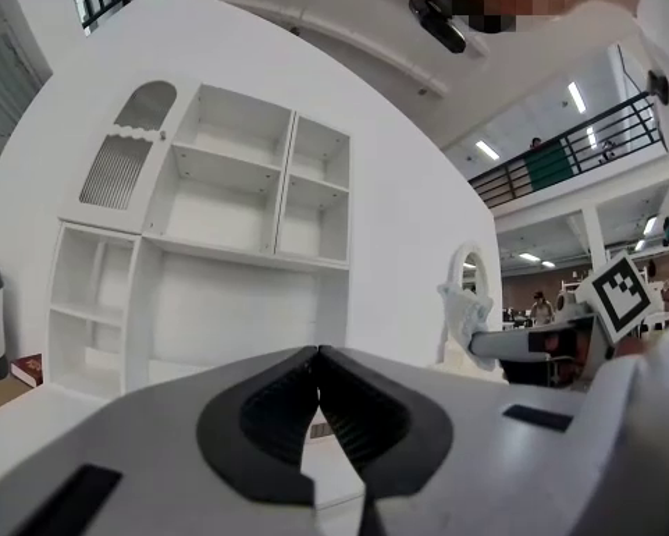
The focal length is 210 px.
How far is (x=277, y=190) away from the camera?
682 mm

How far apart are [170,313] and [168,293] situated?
0.274 ft

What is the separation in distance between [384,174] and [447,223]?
65.0 centimetres

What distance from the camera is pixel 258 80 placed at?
0.89m

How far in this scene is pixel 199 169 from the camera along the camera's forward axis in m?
0.64

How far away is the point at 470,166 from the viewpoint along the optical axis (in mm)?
5360

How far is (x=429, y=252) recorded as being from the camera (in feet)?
4.38

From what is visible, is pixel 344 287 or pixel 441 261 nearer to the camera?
pixel 344 287

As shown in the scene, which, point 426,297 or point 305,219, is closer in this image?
point 305,219

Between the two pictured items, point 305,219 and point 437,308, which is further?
point 437,308

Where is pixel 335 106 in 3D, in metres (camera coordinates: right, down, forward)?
(0.030, -1.037, 1.129)

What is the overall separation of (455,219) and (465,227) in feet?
0.49

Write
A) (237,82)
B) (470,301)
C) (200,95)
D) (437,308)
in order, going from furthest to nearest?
1. (437,308)
2. (237,82)
3. (200,95)
4. (470,301)

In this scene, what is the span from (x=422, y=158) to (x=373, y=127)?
18.89 inches

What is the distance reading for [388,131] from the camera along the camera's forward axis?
132.9cm

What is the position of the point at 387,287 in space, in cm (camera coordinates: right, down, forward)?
(28.3, 10.6, 112.3)

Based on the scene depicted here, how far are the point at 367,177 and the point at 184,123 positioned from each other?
955 millimetres

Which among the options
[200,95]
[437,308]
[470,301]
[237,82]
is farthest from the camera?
[437,308]

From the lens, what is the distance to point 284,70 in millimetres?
991

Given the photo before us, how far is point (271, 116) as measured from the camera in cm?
74.6

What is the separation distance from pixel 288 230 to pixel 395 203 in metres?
0.70

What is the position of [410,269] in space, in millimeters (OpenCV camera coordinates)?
(456, 12, 1230)

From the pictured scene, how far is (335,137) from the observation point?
2.844 feet
